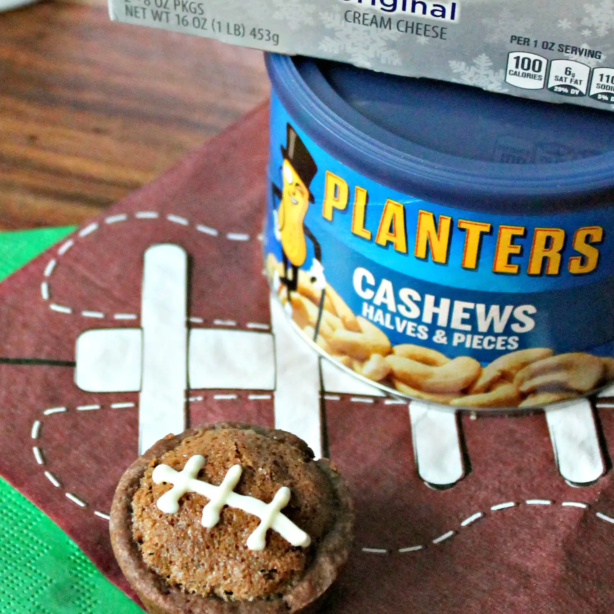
[INFO] the spot at pixel (x=103, y=249) depth (from camera): 54.9 centimetres.
[INFO] Distance (the baked brown muffin top at (x=233, y=527), the spot at pixel (x=315, y=576)): 2.1 centimetres.
[INFO] camera-to-baked brown muffin top at (x=233, y=527) distance: 45.2 centimetres.
